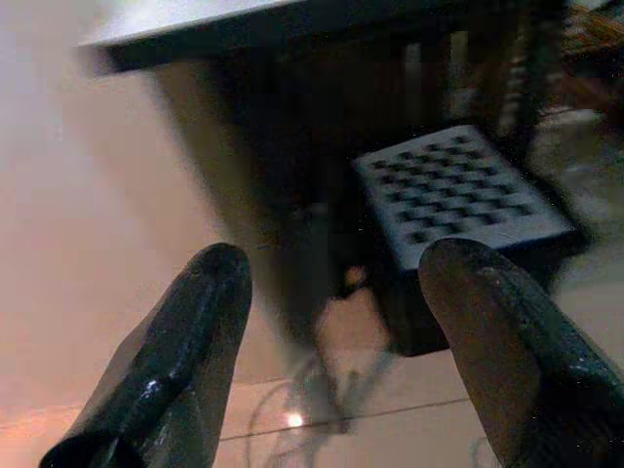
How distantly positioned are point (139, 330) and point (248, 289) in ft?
0.117

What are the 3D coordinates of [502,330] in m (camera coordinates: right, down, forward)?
(0.033, 0.017, 0.069)

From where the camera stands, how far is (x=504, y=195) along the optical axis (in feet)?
2.408

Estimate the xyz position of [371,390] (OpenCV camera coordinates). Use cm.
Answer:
(12.2, 32.8, 80.4)

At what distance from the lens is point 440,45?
37.21 inches

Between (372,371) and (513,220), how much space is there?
41.2 cm

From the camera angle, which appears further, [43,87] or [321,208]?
[321,208]

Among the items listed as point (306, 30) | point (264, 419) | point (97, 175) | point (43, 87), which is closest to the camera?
point (306, 30)

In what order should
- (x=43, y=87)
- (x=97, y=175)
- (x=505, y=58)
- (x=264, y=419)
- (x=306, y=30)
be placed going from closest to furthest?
(x=306, y=30) < (x=43, y=87) < (x=97, y=175) < (x=264, y=419) < (x=505, y=58)

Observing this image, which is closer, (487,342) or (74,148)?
(487,342)

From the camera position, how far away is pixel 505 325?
0.068 m

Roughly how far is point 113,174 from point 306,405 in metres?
0.591

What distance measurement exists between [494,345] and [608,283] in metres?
0.971

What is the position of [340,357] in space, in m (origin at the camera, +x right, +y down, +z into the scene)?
(0.062, 0.277, 0.858)

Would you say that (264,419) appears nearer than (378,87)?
Yes

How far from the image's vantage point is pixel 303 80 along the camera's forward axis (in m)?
0.974

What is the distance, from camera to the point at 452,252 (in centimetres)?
9.1

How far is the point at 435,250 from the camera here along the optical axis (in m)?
0.099

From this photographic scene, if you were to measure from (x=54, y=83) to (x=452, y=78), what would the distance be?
909 millimetres

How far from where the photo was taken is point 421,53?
95.4cm

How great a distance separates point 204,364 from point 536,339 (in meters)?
0.054

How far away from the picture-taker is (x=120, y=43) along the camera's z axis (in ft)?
0.709

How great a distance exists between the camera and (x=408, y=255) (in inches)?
26.71
